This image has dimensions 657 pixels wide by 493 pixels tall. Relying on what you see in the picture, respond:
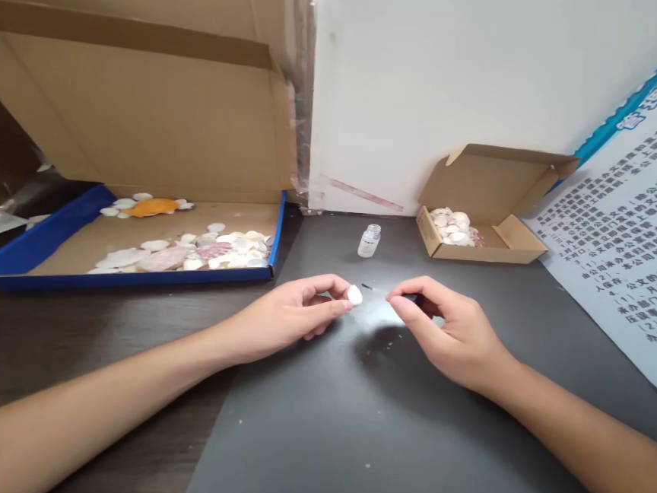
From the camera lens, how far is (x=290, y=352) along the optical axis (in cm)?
24.7

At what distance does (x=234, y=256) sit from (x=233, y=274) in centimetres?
2.7

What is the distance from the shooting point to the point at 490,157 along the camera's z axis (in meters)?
0.29

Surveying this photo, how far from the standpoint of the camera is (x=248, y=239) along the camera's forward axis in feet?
1.13

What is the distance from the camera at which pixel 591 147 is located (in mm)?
290

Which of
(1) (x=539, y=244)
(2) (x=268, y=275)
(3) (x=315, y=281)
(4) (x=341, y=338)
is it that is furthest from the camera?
(1) (x=539, y=244)

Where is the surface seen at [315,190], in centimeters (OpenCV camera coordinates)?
(-2.0, -11.9, 38.0)

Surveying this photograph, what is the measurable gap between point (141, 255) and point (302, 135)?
280 millimetres

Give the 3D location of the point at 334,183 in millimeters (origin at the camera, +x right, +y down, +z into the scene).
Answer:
(10, -132, 372)

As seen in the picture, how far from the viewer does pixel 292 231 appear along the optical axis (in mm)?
386

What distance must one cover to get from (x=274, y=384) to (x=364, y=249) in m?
0.21

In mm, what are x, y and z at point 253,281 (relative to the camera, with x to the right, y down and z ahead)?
(-88, 54, 307)

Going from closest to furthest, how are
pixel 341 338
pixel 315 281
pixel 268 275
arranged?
pixel 315 281, pixel 341 338, pixel 268 275

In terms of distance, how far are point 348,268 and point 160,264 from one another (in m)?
0.21

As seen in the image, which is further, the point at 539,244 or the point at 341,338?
the point at 539,244

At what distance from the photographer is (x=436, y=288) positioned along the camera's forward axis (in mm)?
189

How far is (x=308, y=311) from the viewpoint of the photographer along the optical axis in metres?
0.20

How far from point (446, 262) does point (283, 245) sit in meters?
0.25

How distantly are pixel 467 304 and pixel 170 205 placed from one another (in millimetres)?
440

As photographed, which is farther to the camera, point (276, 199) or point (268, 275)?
point (276, 199)

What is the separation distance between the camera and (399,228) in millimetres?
403

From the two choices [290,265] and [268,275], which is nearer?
[268,275]

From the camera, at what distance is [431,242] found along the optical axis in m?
0.35
